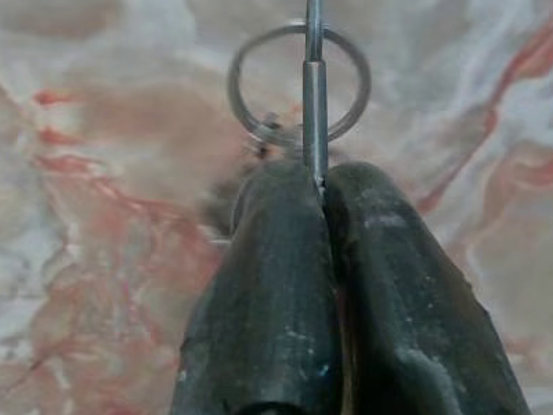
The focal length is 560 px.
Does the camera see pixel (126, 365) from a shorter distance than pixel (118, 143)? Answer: No
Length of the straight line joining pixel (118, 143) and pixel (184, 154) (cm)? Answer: 3.6
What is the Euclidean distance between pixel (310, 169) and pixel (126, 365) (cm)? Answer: 35.0
